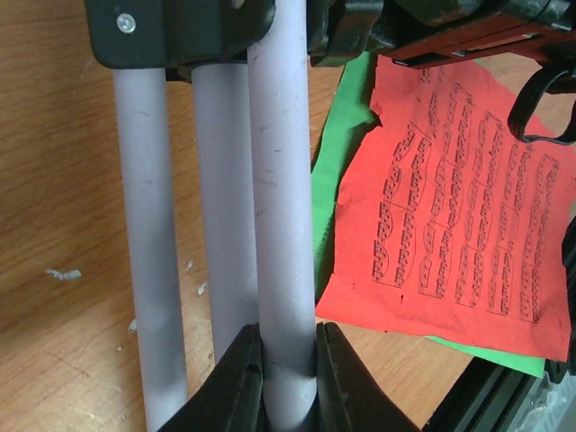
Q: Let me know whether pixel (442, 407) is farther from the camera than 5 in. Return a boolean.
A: true
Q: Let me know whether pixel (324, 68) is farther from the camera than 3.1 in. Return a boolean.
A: true
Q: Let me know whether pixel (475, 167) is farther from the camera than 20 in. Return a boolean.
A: false
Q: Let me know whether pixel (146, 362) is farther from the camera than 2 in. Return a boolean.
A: true
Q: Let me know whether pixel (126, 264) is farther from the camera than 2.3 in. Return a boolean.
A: true
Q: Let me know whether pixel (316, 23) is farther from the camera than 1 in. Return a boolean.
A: true
